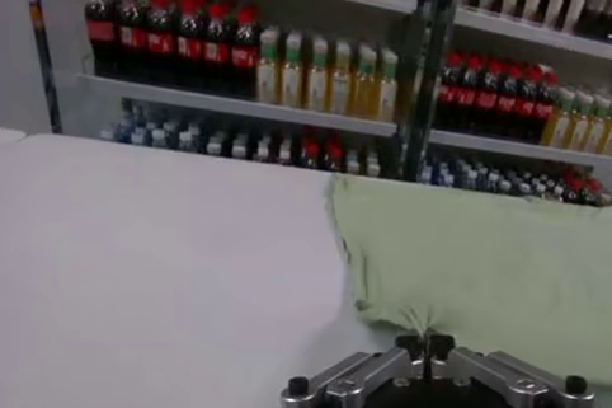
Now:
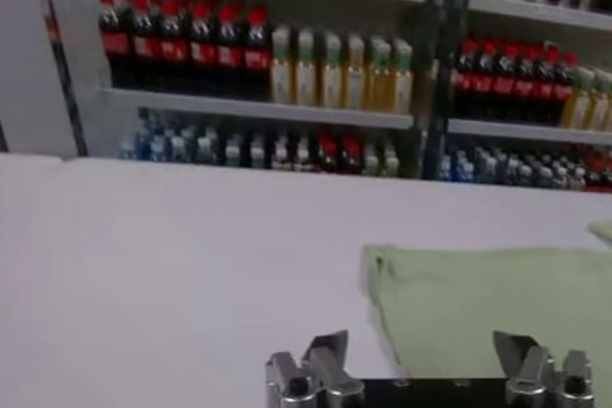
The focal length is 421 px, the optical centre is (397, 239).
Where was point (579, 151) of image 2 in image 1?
[559, 171]
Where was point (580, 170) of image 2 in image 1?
[559, 189]
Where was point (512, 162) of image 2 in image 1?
[492, 176]
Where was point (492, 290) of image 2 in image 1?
[445, 285]
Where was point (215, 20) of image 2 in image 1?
[204, 17]
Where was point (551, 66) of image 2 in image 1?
[534, 85]
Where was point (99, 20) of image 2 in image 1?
[86, 8]
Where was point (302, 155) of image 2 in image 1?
[284, 156]
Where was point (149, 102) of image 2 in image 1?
[130, 92]
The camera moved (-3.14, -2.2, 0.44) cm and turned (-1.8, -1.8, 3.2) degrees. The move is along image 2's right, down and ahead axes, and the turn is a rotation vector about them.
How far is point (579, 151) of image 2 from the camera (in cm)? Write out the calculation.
Match in image 1: (559, 171)
Lens distortion: small
With the camera's turn undone = (559, 171) rotated by (1.8, 1.8, -3.2) degrees = (571, 147)
Shift in x = 571 - 579 = -8 px, too small to triangulate
Depth by eye ≈ 165.9 cm
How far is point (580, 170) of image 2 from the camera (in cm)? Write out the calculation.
Match in image 1: (559, 189)
Lens distortion: small
With the camera's turn undone = (559, 189) rotated by (1.8, 1.8, -3.2) degrees = (572, 165)
Shift in x = 572 - 580 = -8 px, too small to triangulate
Depth by eye ≈ 151.9 cm
